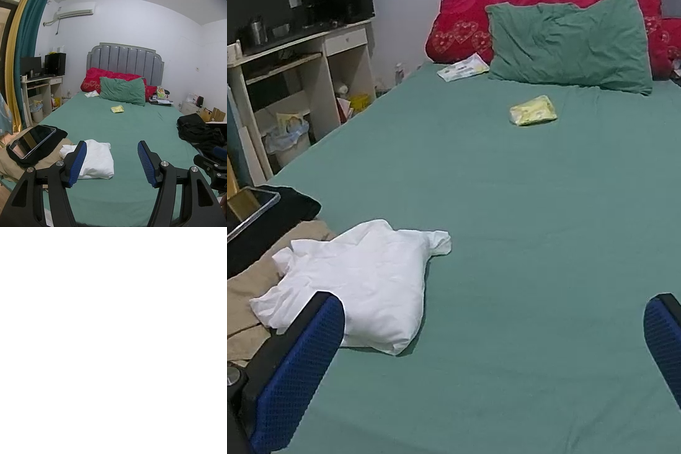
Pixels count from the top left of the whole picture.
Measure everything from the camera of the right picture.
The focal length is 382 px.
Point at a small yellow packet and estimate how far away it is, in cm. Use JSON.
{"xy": [533, 110], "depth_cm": 97.7}
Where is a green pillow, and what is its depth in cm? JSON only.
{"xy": [569, 42], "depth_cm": 120.4}
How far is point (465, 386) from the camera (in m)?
0.373
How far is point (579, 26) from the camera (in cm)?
118.6
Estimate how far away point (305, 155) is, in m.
0.928
